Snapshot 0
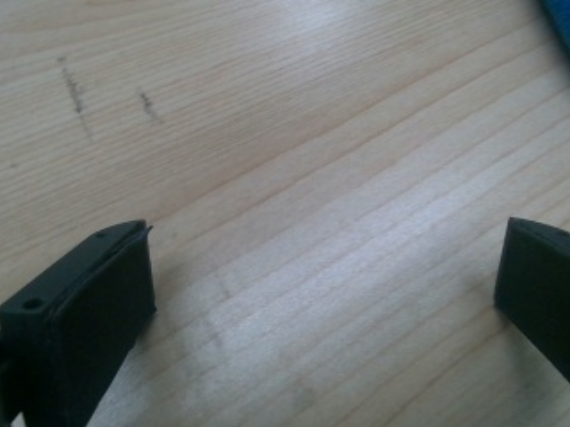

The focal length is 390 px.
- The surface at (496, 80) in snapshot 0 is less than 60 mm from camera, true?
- No.
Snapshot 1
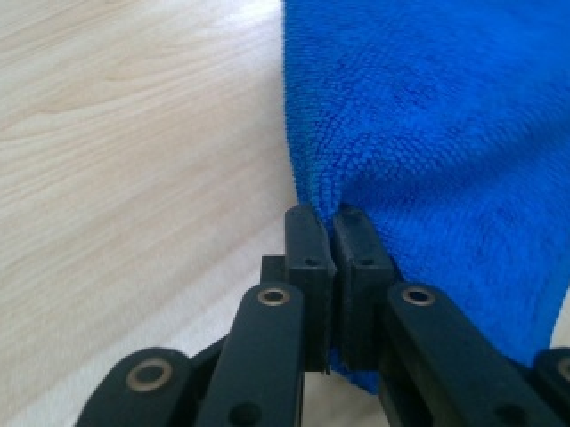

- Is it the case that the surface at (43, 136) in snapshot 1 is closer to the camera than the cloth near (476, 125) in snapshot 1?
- No.
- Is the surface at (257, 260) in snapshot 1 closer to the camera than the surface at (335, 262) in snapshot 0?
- No.
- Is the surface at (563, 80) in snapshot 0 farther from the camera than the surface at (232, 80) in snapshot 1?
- No.
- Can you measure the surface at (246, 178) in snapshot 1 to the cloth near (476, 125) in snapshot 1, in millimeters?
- Roughly 79 mm.
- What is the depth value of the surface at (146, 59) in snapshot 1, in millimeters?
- Roughly 175 mm.
